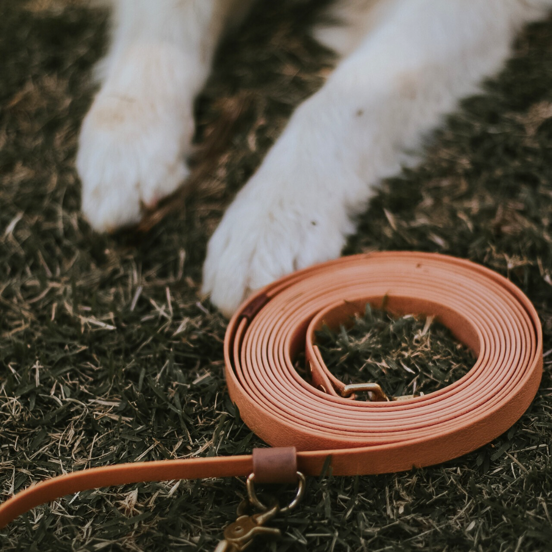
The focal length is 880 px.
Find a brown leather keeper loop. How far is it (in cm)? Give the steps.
Pixel: (275, 464)
Endpoints: (253, 464), (296, 464)
Span in pixels = 296 - 253 = 43 px
True span: about 2.2 cm
Distance = focal length * true span / span in pixels = 880 * 2.2 / 43 = 45.0 cm
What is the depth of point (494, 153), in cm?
66.5
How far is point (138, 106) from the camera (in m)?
0.659
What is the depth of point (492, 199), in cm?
62.7
